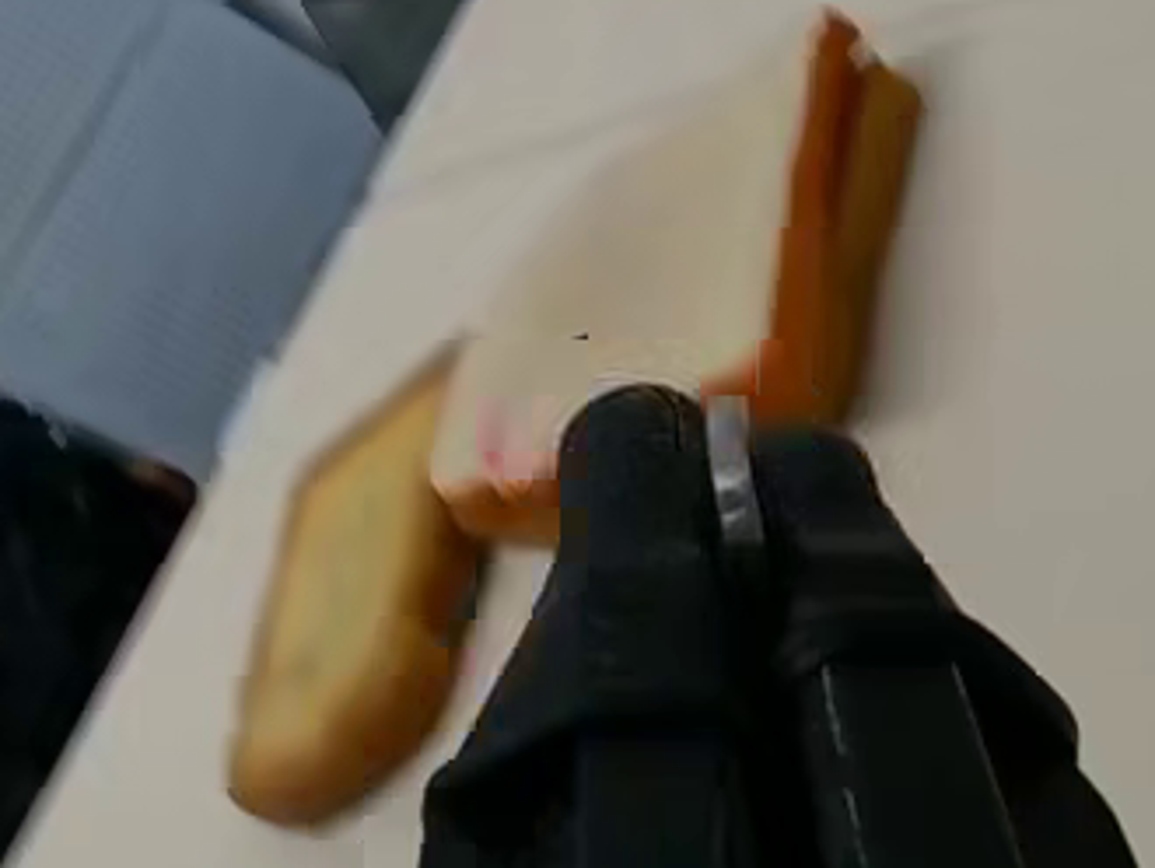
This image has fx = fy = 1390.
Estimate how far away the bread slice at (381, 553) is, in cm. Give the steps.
True span ≈ 13.9 cm
Edge pixels: (312, 821), (431, 364)
Span in the image = sqrt((431 - 312)^2 + (821 - 364)^2) = 472 px
Distance from the camera = focal length * true span / span in the image = 1390 * 13.9 / 472 = 40.9 cm
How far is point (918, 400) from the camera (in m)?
0.27
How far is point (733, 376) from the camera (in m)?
0.27
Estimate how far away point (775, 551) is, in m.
0.08
